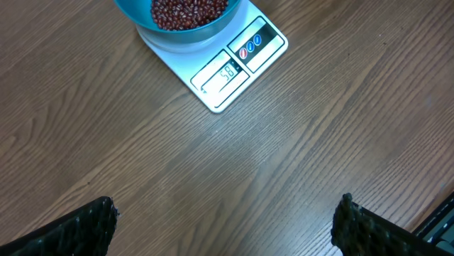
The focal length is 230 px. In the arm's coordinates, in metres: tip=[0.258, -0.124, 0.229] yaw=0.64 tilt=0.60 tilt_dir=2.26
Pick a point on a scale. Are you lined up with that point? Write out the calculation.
Scale: at (218, 64)
Going straight down, the gripper lands at: (232, 175)
Offset right in the image ≈ -0.022 m
Offset up in the image ≈ 0.157 m
Image right, in the arm's axes = (cos(yaw), sin(yaw)) = (cos(0.64), sin(0.64)) = (0.802, 0.597)
Image up, in the arm's axes = (-sin(yaw), cos(yaw)) = (-0.597, 0.802)
Move = offset right · image right + offset up · image up = -0.022 · (0.802, 0.597) + 0.157 · (-0.597, 0.802) = (-0.111, 0.113) m
Target = tip + move = (0.258, -0.124) + (-0.111, 0.113) = (0.147, -0.011) m
Length of the move = √((-0.111)² + 0.113²) = 0.158 m
Lined up (within 0.02 m)? 0.158 ≥ 0.02, so no
